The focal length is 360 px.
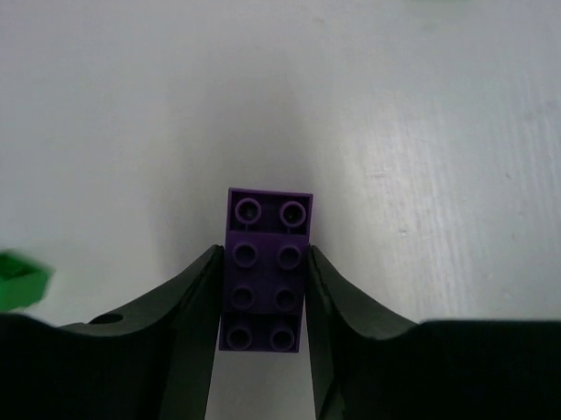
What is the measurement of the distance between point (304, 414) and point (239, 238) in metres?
0.12

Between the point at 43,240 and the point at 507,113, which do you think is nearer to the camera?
the point at 507,113

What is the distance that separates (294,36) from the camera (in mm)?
184

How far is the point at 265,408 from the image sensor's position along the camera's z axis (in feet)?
0.63

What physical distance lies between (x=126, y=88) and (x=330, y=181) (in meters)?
0.12

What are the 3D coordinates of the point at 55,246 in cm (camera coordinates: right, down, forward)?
(-13.2, 2.2, 20.9)

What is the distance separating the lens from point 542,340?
0.03 meters

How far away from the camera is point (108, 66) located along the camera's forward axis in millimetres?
201

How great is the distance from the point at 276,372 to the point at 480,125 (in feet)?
0.53

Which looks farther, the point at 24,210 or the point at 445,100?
the point at 24,210

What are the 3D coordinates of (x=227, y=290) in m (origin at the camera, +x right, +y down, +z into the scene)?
(-0.019, 0.030, 0.131)

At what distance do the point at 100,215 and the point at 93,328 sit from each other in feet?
0.52

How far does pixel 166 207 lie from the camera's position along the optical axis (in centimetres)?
19.8

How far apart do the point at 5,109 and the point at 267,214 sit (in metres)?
0.19

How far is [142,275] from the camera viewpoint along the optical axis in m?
0.20

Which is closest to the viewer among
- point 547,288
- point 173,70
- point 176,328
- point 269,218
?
point 176,328

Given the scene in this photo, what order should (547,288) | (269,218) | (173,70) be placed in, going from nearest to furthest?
(269,218) → (547,288) → (173,70)

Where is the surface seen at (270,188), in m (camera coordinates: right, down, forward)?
(-0.005, -0.011, 0.188)

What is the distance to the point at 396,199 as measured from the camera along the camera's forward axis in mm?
179

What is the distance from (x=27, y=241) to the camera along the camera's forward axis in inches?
8.34

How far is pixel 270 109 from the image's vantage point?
7.38 inches

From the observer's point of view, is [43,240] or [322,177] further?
[43,240]

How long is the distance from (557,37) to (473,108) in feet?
0.16
